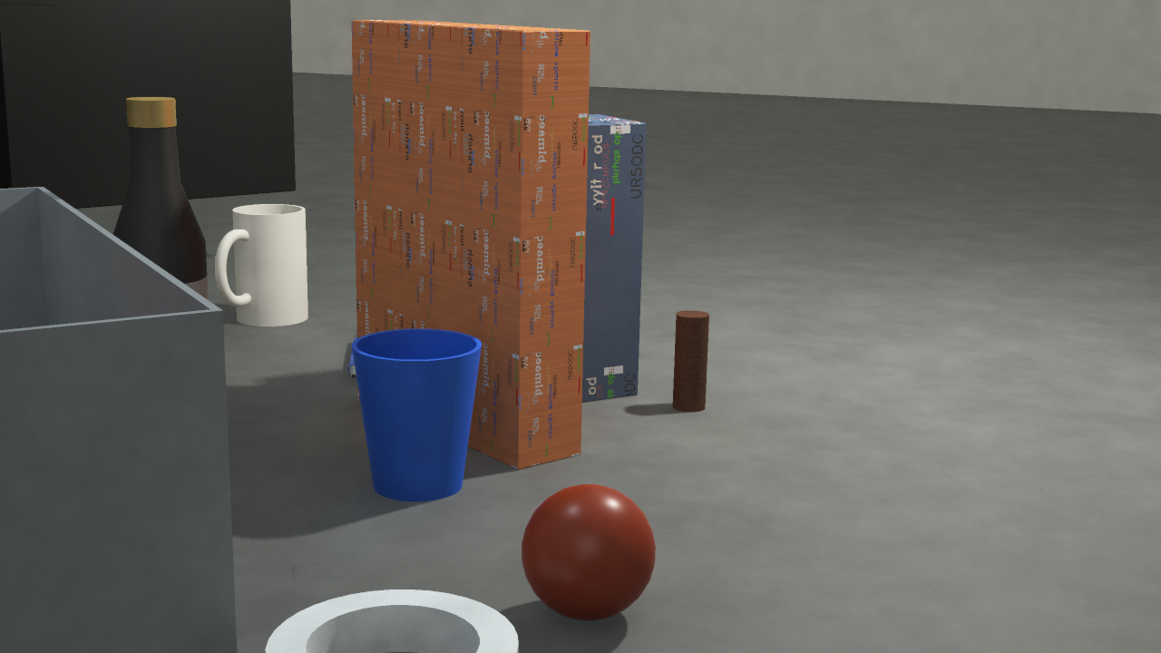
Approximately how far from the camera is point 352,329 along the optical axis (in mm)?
1255

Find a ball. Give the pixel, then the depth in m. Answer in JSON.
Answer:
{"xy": [588, 551], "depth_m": 0.655}

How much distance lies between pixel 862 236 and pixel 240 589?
123.6cm

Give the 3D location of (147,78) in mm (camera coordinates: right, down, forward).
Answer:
(-427, -244, 1362)

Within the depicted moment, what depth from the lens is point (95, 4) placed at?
51.82 inches

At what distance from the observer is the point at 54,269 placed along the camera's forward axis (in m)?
0.890

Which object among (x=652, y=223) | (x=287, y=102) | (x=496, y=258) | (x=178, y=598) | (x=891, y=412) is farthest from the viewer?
(x=652, y=223)

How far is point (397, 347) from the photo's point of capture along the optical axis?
0.879 m

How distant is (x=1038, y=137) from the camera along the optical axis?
311.5 centimetres

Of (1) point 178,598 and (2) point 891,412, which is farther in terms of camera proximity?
(2) point 891,412

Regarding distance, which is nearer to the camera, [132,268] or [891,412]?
[132,268]

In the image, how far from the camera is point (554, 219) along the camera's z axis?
0.877 metres

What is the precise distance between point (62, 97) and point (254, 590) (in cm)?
74.2

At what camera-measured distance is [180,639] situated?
607 millimetres

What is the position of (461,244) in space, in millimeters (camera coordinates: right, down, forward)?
(-79, -54, 915)

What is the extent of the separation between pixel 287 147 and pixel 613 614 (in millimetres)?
922

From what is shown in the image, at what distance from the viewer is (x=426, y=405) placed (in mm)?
819

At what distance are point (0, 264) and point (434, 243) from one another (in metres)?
0.284

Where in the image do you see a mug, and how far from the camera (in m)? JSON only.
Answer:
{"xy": [266, 265], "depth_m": 1.246}
